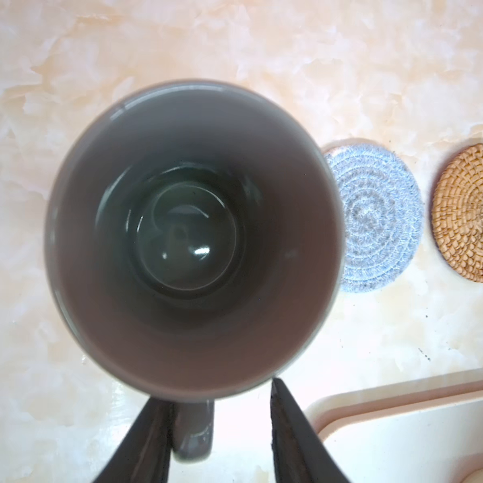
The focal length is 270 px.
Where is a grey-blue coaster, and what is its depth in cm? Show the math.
Pixel: (376, 182)
Edges: (369, 144), (386, 284)
Apparent size = √((386 - 369)² + (284 - 144)²) = 141 px
Actual size ≈ 10.1 cm
Distance = focal length × actual size / apparent size = 270 × 10.1 / 141 = 19.3 cm
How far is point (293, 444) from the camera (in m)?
0.066
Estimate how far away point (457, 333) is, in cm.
22.4
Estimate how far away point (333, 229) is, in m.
0.078
